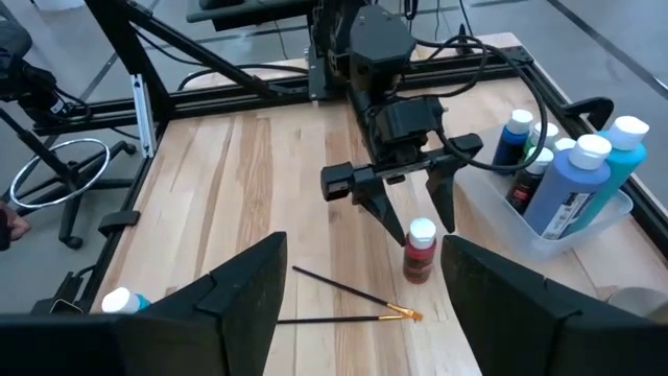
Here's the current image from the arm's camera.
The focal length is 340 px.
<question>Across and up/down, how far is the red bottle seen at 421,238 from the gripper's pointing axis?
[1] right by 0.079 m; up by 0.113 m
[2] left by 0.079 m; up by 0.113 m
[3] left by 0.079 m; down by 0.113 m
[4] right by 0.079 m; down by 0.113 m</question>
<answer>4</answer>
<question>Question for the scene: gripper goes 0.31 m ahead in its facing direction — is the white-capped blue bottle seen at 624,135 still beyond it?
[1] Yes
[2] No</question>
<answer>2</answer>
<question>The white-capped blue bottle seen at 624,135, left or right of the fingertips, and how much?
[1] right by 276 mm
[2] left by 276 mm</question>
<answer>1</answer>
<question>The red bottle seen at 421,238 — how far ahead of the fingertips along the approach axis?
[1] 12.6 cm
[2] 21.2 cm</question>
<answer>2</answer>
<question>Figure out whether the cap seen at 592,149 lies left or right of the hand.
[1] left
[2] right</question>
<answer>2</answer>
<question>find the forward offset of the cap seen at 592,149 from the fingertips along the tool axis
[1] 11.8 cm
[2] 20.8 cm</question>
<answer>2</answer>
